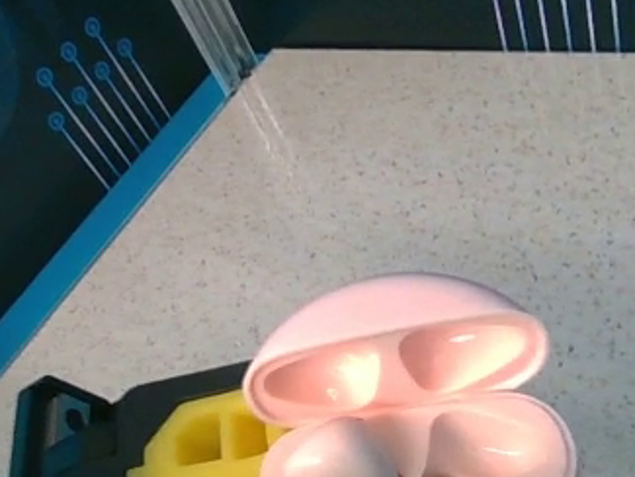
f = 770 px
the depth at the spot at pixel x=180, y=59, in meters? 0.856m
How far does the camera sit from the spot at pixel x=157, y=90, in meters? 0.836m
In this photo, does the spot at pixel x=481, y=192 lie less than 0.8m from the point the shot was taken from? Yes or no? yes
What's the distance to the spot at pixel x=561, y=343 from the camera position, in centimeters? 47.9cm
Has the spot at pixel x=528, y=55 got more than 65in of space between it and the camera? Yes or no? no
